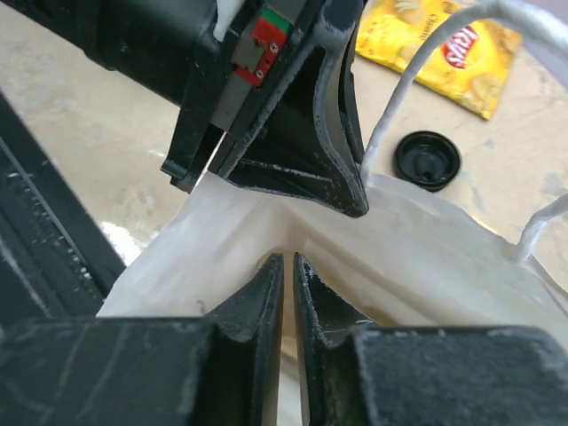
> Give the 3D distance separating the surface at [148, 14] and the surface at [540, 358].
12.1 cm
> the surface at [369, 61] vs the surface at [540, 358], which is further away
the surface at [369, 61]
> What depth does the camera see the surface at [253, 29] at?
9.0 cm
> How much is the distance from the surface at [369, 61] to the surface at [19, 56]?
51.8 cm
> closer to camera: the surface at [186, 178] or the surface at [19, 56]?
the surface at [186, 178]
> Based on this photo, what's the distance between the surface at [186, 178] and the surface at [470, 387]?
14.0 cm
> Which one's further back, the surface at [470, 387] or the surface at [148, 14]?
the surface at [148, 14]
